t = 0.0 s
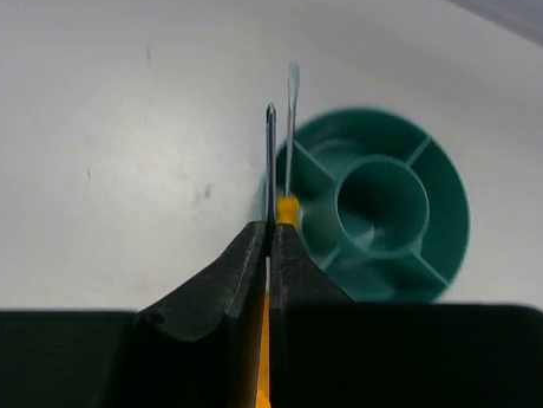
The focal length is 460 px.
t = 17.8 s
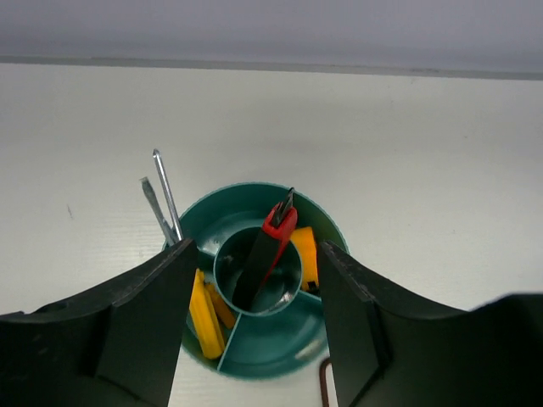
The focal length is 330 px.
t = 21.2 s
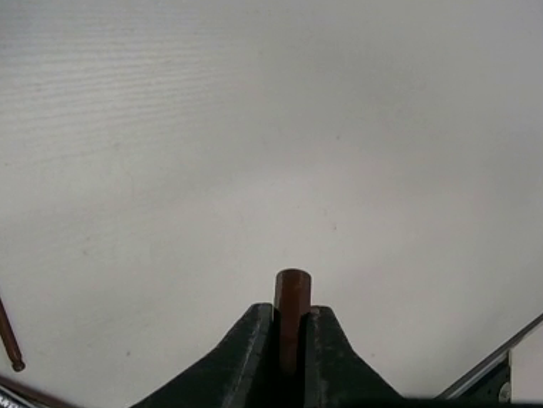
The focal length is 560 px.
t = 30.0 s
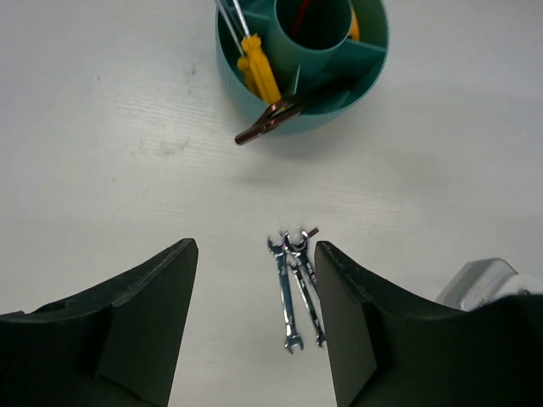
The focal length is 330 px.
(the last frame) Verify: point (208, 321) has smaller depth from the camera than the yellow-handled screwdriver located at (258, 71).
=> No
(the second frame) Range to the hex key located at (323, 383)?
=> 31.6cm
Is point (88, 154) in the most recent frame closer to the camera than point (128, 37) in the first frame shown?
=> Yes
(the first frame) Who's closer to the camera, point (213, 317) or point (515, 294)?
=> Point (213, 317)
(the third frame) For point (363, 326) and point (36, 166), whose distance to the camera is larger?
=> Point (363, 326)
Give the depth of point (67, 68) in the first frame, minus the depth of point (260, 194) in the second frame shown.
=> 10.4cm
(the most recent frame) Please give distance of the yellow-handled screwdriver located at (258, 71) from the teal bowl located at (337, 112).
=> 7.4cm
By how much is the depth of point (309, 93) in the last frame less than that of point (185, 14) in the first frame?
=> 14.0cm
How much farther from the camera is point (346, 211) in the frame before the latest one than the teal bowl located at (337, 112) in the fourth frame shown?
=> 16.5cm
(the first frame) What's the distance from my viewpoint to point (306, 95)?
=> 42.1cm
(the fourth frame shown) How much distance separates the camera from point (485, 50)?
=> 40.4cm
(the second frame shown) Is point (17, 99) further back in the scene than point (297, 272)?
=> Yes
